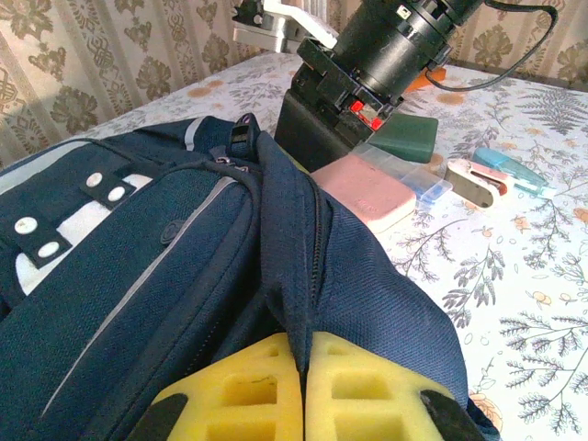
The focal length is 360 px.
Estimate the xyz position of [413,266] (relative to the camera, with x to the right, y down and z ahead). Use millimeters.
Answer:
(103, 40, 316)

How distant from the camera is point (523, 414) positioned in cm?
22.4

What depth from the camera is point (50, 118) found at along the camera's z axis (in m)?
0.51

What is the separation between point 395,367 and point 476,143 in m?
0.46

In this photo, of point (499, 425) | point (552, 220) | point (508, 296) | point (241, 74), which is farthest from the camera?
point (241, 74)

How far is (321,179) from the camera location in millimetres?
365

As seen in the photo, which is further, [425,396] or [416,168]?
[416,168]

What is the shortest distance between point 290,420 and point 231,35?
2.510ft

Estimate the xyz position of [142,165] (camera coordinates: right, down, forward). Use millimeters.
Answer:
(-124, -44, 287)

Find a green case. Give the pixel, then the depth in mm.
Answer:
[410, 135], 427 mm

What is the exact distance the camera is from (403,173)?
15.20 inches

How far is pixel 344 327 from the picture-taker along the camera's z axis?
9.9 centimetres

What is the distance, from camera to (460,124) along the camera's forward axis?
1.613 feet

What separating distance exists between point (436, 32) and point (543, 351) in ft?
0.75

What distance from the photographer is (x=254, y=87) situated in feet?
2.01

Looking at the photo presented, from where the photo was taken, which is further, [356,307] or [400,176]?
[400,176]

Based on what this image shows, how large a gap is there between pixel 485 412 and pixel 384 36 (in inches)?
9.44

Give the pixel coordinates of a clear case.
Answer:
[410,175]

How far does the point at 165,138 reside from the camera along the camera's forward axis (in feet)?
1.06
